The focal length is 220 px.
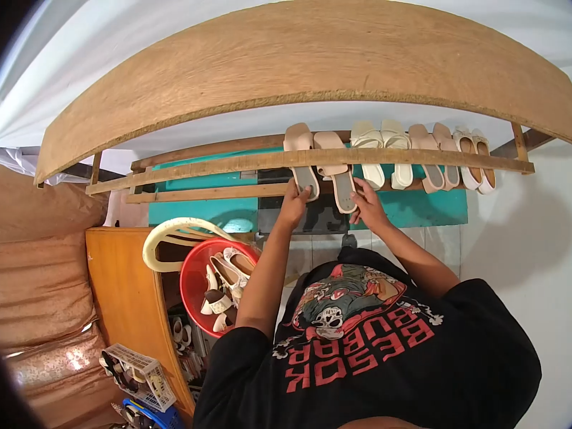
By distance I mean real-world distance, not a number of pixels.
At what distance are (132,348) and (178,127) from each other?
1.210 metres

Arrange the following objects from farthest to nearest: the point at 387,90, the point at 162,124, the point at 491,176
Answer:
the point at 491,176
the point at 162,124
the point at 387,90

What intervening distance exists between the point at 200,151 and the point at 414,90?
0.746 metres

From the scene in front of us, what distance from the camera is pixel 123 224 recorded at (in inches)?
72.26

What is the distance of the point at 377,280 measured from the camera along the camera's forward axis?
0.341 m

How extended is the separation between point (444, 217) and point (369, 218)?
0.507 metres

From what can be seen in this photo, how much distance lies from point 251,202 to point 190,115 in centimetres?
66.5

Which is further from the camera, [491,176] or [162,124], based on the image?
[491,176]

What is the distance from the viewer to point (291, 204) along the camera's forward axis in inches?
20.95

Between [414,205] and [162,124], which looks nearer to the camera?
[162,124]

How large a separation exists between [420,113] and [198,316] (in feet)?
4.127

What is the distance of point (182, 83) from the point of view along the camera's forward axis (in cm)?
22.7

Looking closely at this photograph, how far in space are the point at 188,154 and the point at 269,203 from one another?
0.394 metres

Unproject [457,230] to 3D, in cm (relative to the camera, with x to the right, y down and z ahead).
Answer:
(121.1, 12.0, 121.6)

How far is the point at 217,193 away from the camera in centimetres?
72.2

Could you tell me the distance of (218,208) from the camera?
900mm

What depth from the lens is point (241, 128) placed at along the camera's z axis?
0.756 m

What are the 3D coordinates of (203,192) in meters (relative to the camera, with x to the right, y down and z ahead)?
(-0.290, -0.076, 0.735)

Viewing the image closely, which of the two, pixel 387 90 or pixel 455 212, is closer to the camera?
pixel 387 90

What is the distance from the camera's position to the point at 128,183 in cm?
52.0

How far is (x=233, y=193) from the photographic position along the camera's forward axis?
0.715 metres

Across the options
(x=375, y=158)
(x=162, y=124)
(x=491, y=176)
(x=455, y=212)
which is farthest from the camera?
(x=455, y=212)

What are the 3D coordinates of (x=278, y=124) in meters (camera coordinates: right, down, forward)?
(-0.031, -0.326, 0.754)
